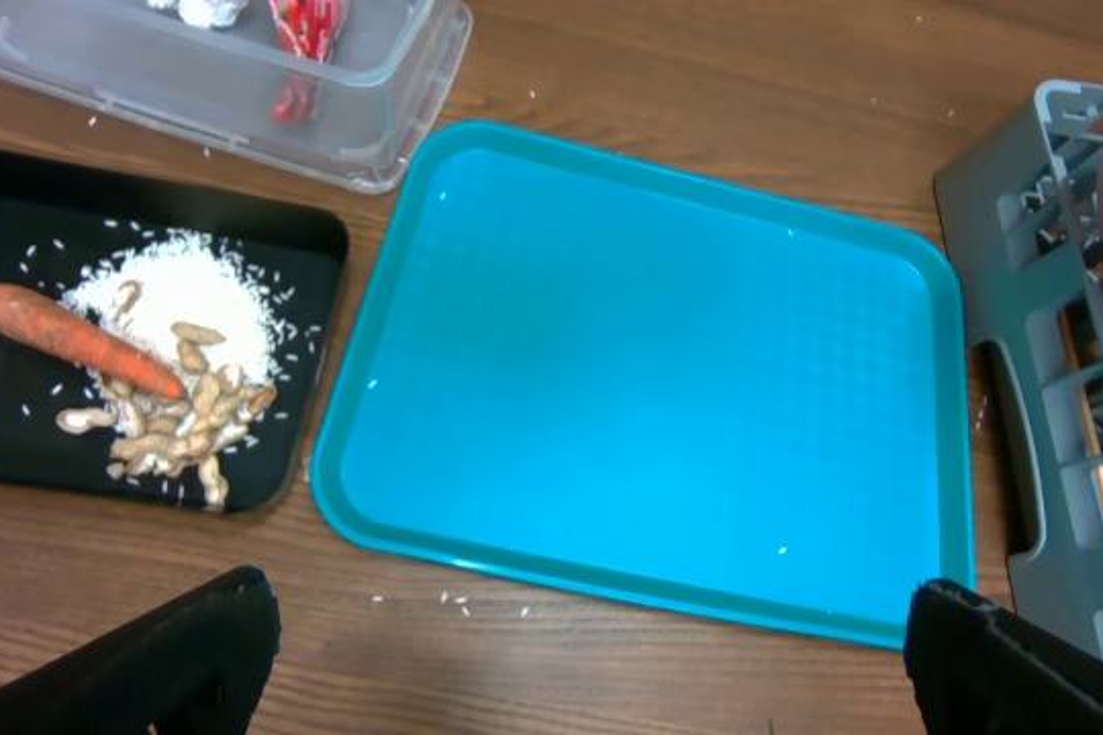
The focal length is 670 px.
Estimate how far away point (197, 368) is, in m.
0.383
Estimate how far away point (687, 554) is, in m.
0.403
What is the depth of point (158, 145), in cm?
44.1
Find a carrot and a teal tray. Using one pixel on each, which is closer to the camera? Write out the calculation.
Carrot: at (17, 309), depth ≈ 35.3 cm
Teal tray: at (648, 421), depth ≈ 42.8 cm
Compare the depths: 35.3 < 42.8
Answer: carrot
